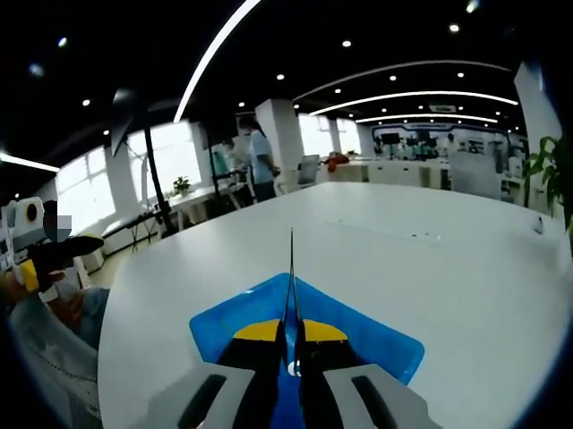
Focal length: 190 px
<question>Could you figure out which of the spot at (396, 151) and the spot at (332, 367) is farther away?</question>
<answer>The spot at (396, 151).</answer>
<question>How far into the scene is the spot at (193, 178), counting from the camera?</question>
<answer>~391.8 cm.</answer>
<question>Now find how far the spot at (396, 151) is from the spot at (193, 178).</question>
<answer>~540.7 cm.</answer>
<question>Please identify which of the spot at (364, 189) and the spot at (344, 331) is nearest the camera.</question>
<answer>The spot at (344, 331).</answer>
